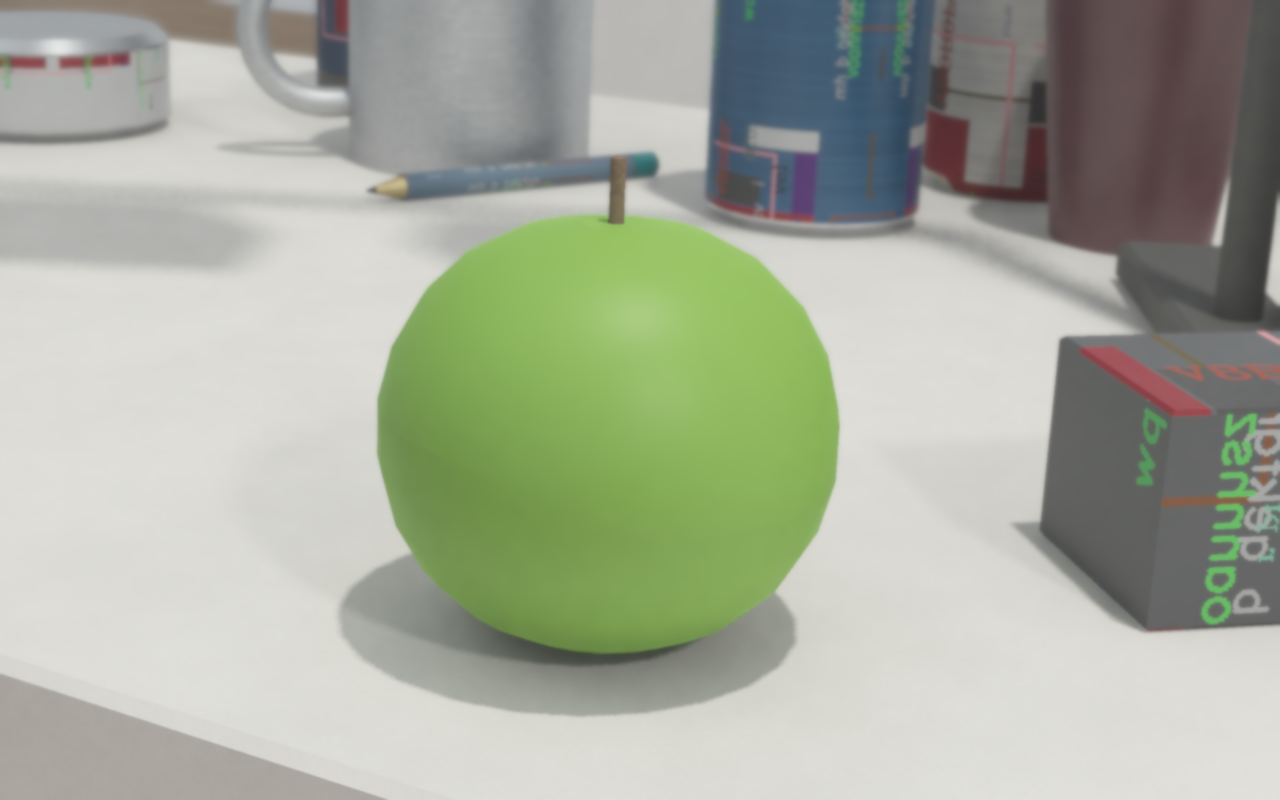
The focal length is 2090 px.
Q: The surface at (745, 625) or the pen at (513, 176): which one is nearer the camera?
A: the surface at (745, 625)
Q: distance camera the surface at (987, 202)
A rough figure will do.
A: 679 millimetres
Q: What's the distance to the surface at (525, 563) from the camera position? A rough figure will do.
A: 302 millimetres
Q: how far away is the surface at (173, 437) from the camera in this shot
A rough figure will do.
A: 423 millimetres
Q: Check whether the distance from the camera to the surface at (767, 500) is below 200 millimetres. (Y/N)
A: N
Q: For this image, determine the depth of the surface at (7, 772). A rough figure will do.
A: 325 millimetres
